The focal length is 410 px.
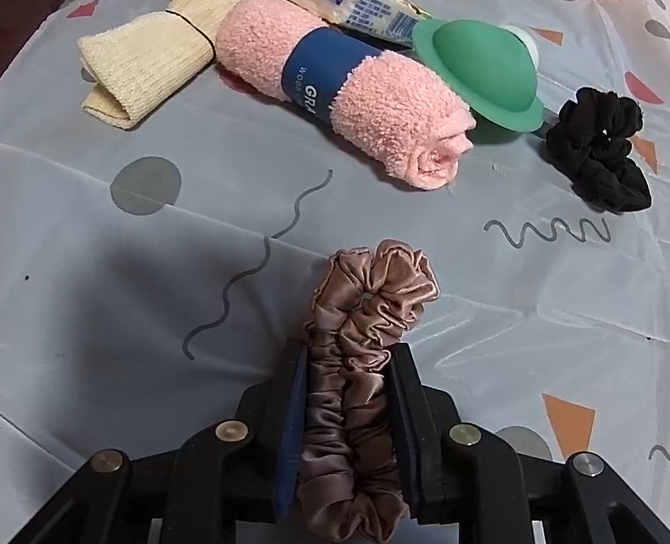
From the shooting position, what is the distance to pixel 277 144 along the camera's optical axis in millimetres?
164

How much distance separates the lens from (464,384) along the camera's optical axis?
0.13 meters

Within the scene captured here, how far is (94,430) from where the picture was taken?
0.347ft

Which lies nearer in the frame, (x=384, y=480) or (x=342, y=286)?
(x=384, y=480)

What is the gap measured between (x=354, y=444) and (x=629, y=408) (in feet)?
0.36

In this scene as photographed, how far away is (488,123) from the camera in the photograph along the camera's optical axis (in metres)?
0.18

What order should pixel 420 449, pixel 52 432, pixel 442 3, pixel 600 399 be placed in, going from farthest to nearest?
pixel 442 3 → pixel 600 399 → pixel 52 432 → pixel 420 449

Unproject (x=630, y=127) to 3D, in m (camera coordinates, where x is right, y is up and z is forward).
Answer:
(0.134, 0.063, 0.143)

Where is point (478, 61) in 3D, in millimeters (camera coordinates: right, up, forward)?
(63, 91, 155)

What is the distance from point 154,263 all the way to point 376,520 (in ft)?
0.35

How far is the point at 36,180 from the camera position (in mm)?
142

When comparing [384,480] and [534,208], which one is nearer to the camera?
[384,480]

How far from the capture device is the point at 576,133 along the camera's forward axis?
0.15 meters

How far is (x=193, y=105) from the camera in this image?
0.17m

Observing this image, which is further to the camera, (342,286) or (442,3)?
(442,3)

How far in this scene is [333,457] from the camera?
9.6cm

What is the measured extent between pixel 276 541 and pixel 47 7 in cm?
35.5

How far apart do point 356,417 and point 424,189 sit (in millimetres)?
97

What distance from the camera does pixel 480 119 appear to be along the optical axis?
18.3 centimetres

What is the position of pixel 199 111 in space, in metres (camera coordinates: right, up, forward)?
(-0.062, 0.072, 0.169)

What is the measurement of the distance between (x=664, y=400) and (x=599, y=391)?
3.9 centimetres

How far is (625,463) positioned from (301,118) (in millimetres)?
195

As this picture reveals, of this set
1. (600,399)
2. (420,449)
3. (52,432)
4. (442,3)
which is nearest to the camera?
(420,449)
